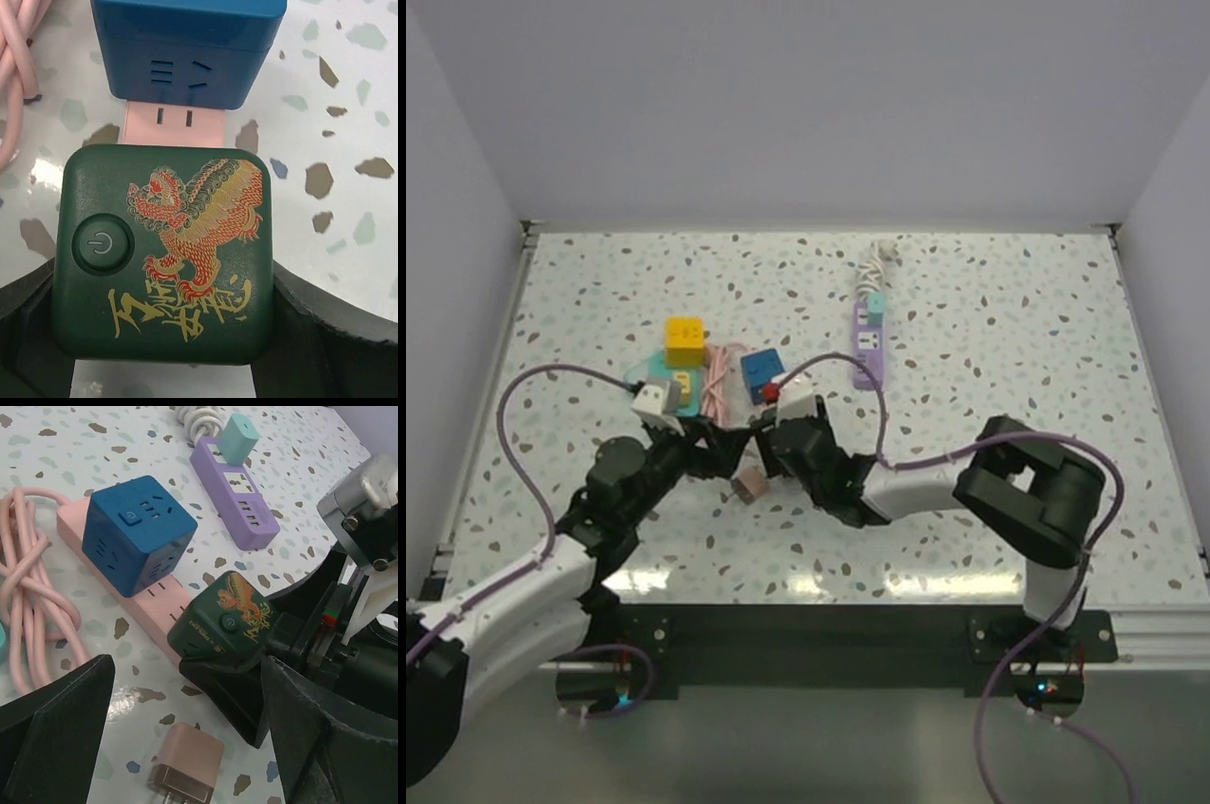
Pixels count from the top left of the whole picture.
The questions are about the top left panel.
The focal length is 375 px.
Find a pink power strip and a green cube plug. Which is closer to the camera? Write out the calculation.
Pink power strip: pixel (172, 119), depth ≈ 16.4 cm
Green cube plug: pixel (162, 253), depth ≈ 9.3 cm
Depths: 9.3 < 16.4
Answer: green cube plug
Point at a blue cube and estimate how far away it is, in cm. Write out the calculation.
Location: (186, 30)
Edges: (99, 41), (272, 41)
Size in pixels = 272 − 99 = 173 px
True size ≈ 5.8 cm
Distance from the camera = focal length × true size / size in pixels = 375 × 5.8 / 173 = 12.6 cm
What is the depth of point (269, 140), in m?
0.191
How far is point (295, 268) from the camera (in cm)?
17.8
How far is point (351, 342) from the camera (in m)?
0.055
